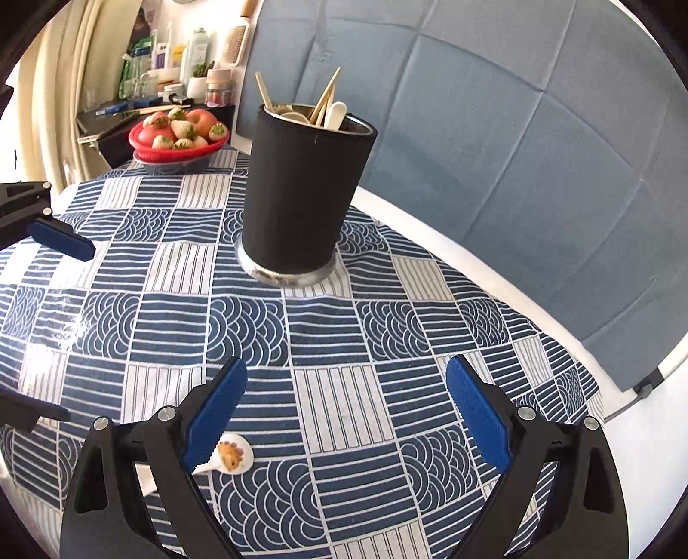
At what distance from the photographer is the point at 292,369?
21.1 centimetres

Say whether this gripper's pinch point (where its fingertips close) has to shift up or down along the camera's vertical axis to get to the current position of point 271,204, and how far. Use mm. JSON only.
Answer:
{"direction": "up", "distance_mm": 106}

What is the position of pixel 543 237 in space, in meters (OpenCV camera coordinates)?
(0.323, -0.079, 0.330)

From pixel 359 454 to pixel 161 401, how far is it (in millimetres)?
158

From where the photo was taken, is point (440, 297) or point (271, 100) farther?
point (271, 100)

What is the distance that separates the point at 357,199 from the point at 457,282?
0.22 meters

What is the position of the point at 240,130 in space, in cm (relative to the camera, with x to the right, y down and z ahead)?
(-25.5, -38.4, 53.6)

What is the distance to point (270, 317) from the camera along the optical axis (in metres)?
0.24

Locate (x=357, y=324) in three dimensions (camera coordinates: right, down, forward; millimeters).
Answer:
(15, 39, 264)

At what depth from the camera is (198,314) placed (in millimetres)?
216

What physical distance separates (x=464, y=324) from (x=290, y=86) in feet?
1.75

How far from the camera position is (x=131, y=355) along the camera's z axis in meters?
0.17

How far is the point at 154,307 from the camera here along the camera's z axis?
0.20 meters

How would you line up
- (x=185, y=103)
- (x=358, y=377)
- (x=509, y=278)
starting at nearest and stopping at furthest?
(x=358, y=377)
(x=509, y=278)
(x=185, y=103)

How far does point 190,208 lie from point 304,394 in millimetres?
285

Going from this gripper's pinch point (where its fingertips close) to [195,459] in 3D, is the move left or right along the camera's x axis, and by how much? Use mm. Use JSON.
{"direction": "left", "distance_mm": 46}

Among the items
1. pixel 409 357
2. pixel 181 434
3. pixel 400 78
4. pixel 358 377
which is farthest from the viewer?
pixel 400 78

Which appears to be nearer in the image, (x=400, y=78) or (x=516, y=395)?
(x=516, y=395)

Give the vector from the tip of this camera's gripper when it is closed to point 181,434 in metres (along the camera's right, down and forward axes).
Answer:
(-0.051, 0.009, -0.069)

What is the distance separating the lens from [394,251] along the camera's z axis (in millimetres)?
360

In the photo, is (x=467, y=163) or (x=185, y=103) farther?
(x=185, y=103)

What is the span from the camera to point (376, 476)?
0.546 ft

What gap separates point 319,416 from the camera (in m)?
0.19

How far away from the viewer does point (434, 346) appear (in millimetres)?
274

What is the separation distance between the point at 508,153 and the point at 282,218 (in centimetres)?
33.7

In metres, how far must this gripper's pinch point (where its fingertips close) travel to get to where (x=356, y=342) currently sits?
0.12

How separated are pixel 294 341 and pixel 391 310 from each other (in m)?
0.12
